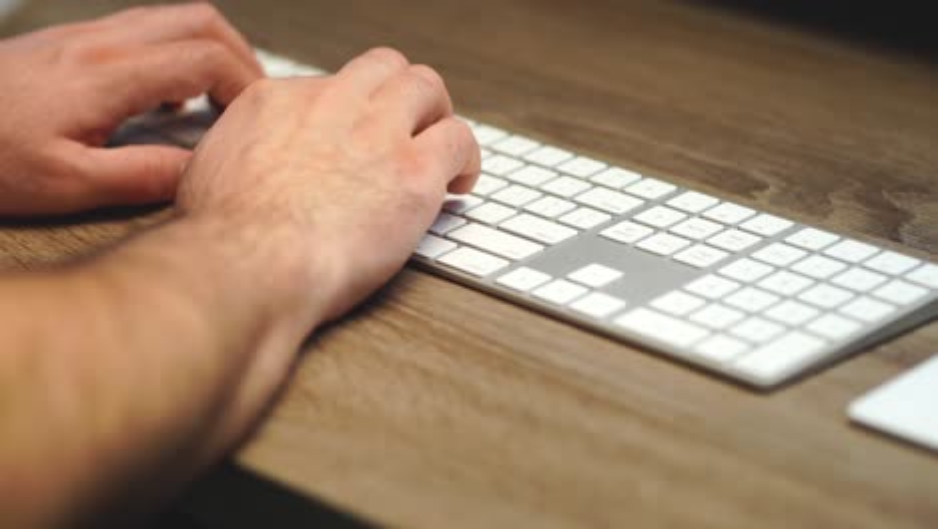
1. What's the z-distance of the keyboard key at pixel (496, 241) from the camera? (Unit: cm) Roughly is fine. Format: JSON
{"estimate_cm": 84}
